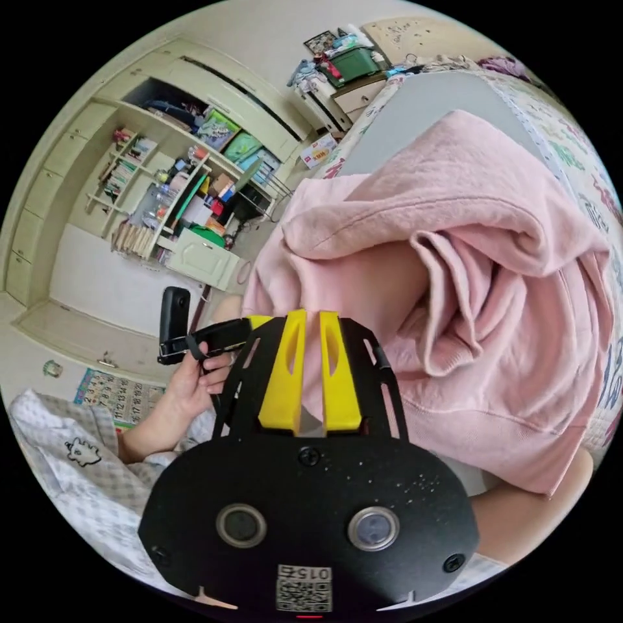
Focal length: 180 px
### Report the depth value at pixel (182, 172). Measure in centimetres.
The depth is 114 cm.

### Which has the lower depth value, pixel (193, 207) or pixel (195, 189)?
Pixel (195, 189) is closest.

### What's the straight distance from pixel (297, 153) over to pixel (182, 172) (centimetres)?
That's roughly 131 cm.

### distance from camera to pixel (348, 411) (centimetres)?
About 6 cm from the camera.

